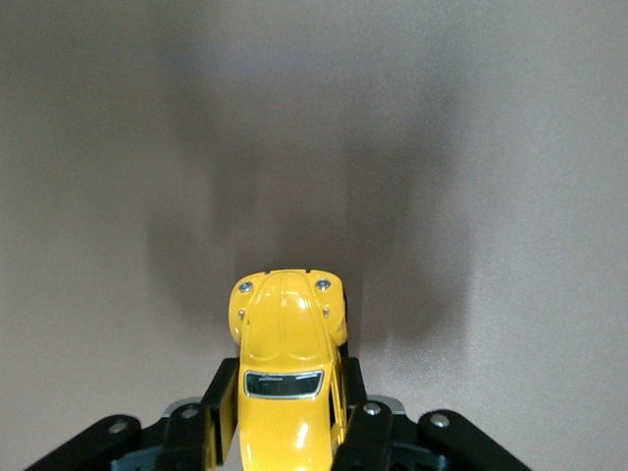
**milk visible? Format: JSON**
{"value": false}

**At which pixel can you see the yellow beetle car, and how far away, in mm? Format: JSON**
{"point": [287, 368], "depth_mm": 133}

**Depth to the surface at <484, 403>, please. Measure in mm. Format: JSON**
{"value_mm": 156}

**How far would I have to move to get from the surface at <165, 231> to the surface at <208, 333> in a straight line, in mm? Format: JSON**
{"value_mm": 50}

